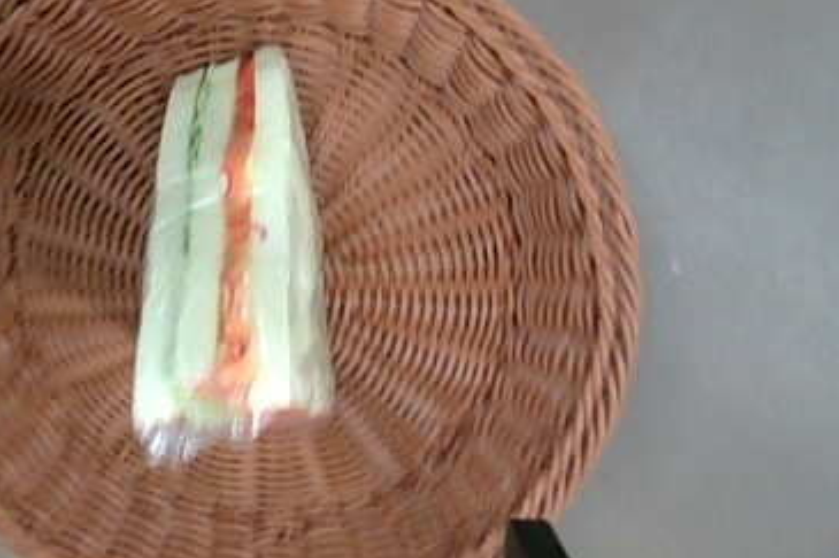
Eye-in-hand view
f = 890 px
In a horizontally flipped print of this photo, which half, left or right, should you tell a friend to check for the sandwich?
right

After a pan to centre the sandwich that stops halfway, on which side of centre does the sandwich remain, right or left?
left

